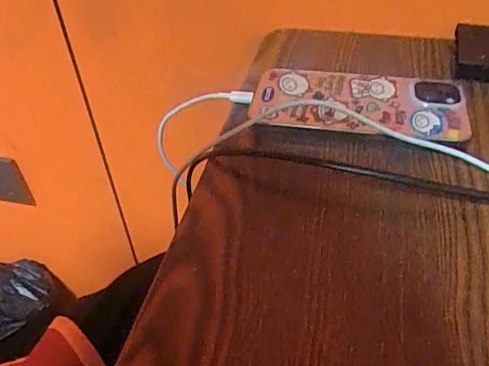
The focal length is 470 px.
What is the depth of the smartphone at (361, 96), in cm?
30.3
